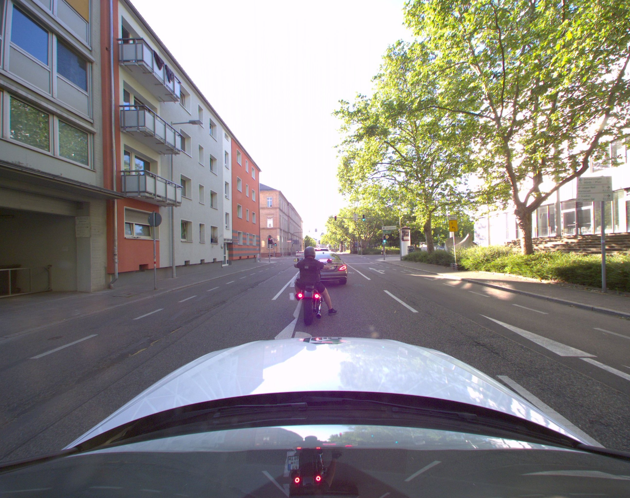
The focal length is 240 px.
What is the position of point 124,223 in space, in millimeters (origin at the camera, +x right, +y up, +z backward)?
(-8397, 1014, -10152)

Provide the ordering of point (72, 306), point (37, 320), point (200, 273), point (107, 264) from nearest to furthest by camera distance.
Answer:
point (37, 320), point (72, 306), point (107, 264), point (200, 273)

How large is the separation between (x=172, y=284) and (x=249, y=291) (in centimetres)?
481

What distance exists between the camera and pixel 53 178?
6794 mm

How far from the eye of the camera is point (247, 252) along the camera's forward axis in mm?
26280

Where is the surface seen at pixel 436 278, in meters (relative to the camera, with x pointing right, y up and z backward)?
(5.93, -1.54, -11.93)

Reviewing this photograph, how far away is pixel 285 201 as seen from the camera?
5748 cm

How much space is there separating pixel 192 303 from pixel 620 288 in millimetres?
12876

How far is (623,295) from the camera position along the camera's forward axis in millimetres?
6683

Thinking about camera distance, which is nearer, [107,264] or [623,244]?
[107,264]

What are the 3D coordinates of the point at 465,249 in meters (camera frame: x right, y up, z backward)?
(9.18, -0.13, -14.81)

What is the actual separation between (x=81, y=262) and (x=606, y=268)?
18364mm

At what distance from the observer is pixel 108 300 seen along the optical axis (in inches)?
304

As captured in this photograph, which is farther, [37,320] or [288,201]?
[288,201]

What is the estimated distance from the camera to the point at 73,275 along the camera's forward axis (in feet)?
29.7

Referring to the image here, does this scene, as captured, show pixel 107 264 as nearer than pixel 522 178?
Yes

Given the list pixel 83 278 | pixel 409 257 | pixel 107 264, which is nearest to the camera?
pixel 83 278

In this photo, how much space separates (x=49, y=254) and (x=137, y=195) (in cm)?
376

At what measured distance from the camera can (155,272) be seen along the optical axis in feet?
40.1

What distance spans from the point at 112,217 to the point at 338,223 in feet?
222

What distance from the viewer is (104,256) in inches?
369

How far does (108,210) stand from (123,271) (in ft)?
8.35

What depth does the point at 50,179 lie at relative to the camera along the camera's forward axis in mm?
6791
